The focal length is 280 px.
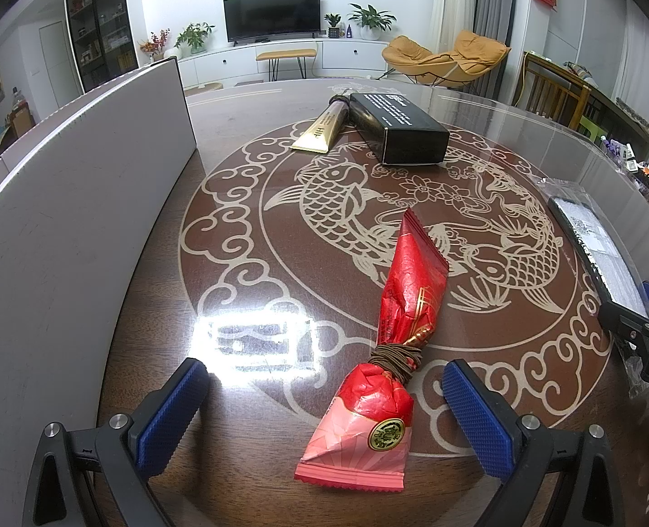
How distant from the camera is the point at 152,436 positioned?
0.057 metres

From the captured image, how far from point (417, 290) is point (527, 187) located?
8.39 inches

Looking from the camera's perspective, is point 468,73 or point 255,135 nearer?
point 255,135

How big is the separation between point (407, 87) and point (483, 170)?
0.921 feet

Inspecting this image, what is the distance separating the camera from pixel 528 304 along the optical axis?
0.134m

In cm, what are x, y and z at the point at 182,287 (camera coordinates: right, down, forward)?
(-7.9, 1.3, 14.2)

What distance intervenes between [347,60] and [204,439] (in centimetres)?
291.5

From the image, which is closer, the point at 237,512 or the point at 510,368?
the point at 237,512

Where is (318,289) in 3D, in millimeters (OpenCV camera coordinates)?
(-3, 13, 141)

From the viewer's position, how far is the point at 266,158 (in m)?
0.226

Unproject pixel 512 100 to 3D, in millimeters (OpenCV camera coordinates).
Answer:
(1635, -1463, 1733)

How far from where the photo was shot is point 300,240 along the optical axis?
163mm

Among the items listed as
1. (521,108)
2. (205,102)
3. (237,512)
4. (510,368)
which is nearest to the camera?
(237,512)

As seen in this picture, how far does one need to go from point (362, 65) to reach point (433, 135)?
8.955ft

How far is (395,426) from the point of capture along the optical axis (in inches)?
3.05

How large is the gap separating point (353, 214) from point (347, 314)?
2.87 inches

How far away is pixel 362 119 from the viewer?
23.5 centimetres

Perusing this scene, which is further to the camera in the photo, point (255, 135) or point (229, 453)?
point (255, 135)

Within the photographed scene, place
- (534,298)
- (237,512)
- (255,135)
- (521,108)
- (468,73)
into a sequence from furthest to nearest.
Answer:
1. (521,108)
2. (468,73)
3. (255,135)
4. (534,298)
5. (237,512)

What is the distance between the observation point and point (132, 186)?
0.144 meters

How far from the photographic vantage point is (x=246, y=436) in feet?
0.312

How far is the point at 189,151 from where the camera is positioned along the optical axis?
0.762 ft

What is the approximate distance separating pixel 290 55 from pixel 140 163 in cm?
242.3
